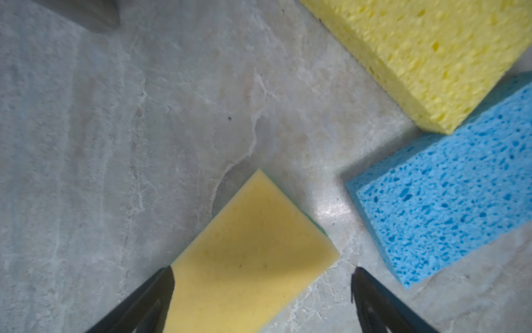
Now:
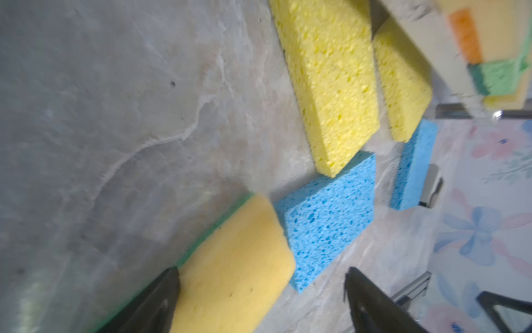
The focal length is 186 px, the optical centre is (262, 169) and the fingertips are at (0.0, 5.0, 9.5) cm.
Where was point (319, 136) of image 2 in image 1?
[402, 89]
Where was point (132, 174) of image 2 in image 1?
[226, 192]
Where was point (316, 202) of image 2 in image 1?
[409, 173]
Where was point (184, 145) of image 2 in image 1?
[252, 160]
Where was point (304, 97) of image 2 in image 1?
[363, 55]
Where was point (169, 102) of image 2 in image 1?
[231, 133]
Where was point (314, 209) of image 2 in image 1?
[408, 183]
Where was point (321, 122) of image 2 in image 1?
[398, 73]
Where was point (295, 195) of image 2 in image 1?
[375, 169]
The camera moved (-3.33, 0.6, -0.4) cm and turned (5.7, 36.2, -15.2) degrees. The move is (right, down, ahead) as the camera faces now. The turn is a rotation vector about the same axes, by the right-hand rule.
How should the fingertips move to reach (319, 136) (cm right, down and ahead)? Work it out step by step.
Same point in image 1: (402, 89)
Lens distortion: small
Without the rotation = (402, 89) rotated by (-5.7, -36.2, 15.2) degrees = (273, 141)
Shift in x = 273 - 319 = -46 px
Pixels from centre = 273 - 262 = 11 px
Depth = (focal length · move right - pixels from centre · move ahead) / shift = (186 · (-3.33) - 11 · (-0.4)) / (-46) = (-619.38 - (-4.4)) / (-46) = -614.98 / (-46) = 13.4 cm
Right of the camera = (x - centre x) · depth / focal length = (319 - 262) · 13.4 / 186 = 4.1 cm
Down from the camera = (y - centre y) · depth / focal length = (136 - 169) · 13.4 / 186 = -2.4 cm
Offset = (right, down, depth) - fingertips = (4.1, -2.4, 13.4) - (0.0, 5.0, 9.5) = (4.1, -7.4, 3.9) cm
Would closing now pinch that exact spot? no
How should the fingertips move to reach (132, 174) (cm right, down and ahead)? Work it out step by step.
Same point in image 1: (226, 192)
Lens distortion: small
Without the rotation = (226, 192) rotated by (-5.7, -36.2, 15.2) degrees = (48, 190)
Shift in x = 48 - 132 = -84 px
Pixels from centre = 48 - 262 = -214 px
Depth = (focal length · move right - pixels from centre · move ahead) / shift = (186 · (-3.33) - (-214) · (-0.4)) / (-84) = (-619.38 - 85.6) / (-84) = -704.98 / (-84) = 8.4 cm
Right of the camera = (x - centre x) · depth / focal length = (132 - 262) · 8.4 / 186 = -5.9 cm
Down from the camera = (y - centre y) · depth / focal length = (174 - 169) · 8.4 / 186 = 0.2 cm
Offset = (right, down, depth) - fingertips = (-5.9, 0.2, 8.4) - (0.0, 5.0, 9.5) = (-5.9, -4.8, -1.1) cm
Would closing now pinch that exact spot? no
